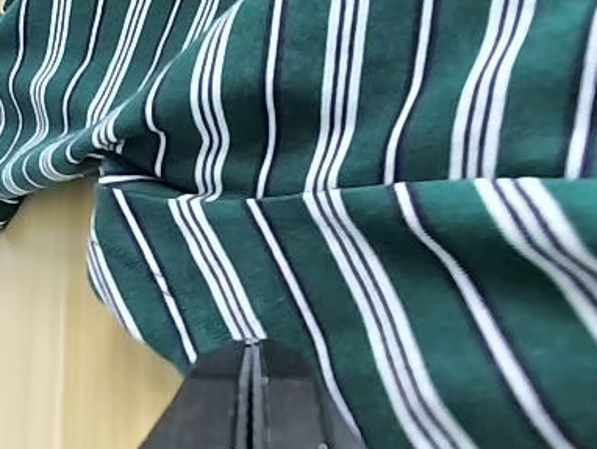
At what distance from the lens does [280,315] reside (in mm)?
106

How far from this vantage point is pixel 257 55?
0.124 m

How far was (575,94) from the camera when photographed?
0.100 metres

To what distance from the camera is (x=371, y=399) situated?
0.096m

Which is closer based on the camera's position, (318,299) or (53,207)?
(318,299)

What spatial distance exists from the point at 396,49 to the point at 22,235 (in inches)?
7.26

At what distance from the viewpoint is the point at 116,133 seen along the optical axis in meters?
0.143

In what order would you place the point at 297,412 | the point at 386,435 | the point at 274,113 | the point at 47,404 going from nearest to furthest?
the point at 297,412 → the point at 386,435 → the point at 274,113 → the point at 47,404

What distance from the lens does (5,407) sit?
7.26 inches

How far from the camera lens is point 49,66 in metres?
0.212

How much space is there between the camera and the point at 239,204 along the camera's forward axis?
120 mm

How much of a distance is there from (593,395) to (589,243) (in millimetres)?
27

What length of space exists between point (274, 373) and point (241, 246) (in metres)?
0.043

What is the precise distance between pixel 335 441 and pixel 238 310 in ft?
0.179

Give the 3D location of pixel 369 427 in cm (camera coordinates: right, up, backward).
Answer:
(1.5, -4.2, -9.5)

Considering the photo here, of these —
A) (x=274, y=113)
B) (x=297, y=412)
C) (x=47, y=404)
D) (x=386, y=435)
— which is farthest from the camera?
(x=47, y=404)

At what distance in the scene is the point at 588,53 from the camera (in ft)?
0.331

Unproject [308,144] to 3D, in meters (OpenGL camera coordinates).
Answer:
(0.002, 0.019, -0.123)

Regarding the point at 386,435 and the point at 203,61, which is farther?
the point at 203,61

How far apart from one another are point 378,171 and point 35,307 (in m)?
0.160

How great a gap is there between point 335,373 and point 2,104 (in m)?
0.218

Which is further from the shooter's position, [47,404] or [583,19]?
[47,404]

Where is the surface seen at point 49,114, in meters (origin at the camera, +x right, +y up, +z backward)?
(-0.107, 0.047, -0.203)
